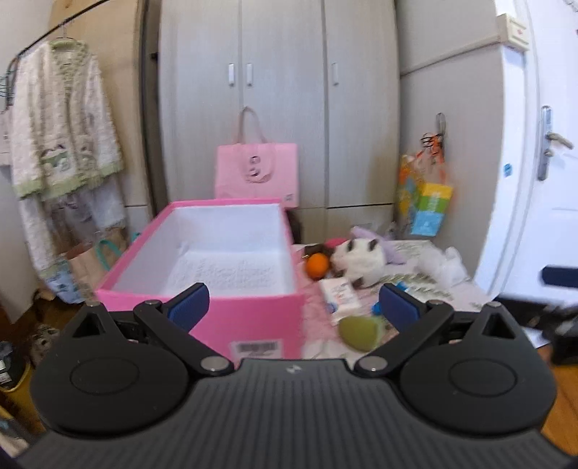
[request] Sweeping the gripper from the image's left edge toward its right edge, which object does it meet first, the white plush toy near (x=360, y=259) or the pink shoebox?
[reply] the pink shoebox
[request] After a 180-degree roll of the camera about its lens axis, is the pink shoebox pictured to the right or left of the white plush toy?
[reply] right
